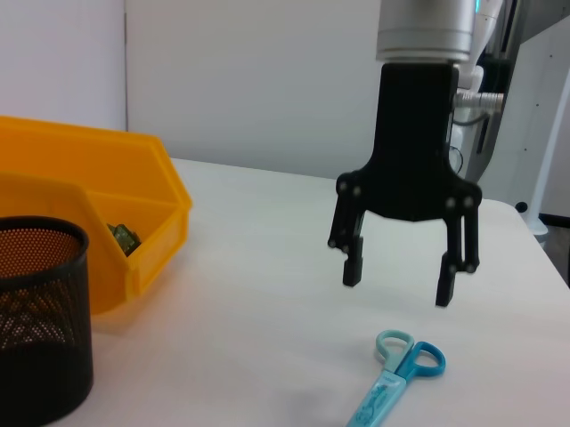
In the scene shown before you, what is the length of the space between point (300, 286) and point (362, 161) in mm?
387

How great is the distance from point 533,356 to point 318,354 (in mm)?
175

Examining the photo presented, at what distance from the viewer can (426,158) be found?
1.042 feet

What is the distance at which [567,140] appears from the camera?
2.458 m

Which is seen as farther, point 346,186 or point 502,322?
point 502,322

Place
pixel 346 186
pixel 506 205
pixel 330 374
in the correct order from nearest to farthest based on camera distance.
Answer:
pixel 346 186 → pixel 330 374 → pixel 506 205

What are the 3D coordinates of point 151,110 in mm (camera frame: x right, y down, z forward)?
(-199, -165, 850)

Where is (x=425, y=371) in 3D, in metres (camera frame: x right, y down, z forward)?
(0.106, 0.114, 0.397)

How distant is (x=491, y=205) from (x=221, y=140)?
41.2cm

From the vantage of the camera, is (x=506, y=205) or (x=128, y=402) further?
(x=506, y=205)

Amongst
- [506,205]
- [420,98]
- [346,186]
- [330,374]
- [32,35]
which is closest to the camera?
[420,98]

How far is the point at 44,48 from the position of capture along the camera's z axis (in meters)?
0.619

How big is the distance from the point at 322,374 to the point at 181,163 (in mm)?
499

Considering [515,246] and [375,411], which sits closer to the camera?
[375,411]

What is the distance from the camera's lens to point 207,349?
1.329 ft

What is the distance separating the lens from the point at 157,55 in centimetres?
81.5

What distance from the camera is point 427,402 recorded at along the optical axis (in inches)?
14.74

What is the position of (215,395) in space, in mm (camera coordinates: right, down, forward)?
(-42, 119, 362)

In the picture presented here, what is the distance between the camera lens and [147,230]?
512 millimetres

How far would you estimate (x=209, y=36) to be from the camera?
79.4 cm

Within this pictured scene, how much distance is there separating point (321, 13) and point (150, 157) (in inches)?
15.70

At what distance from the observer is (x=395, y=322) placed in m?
0.463

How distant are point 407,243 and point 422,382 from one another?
0.244 m
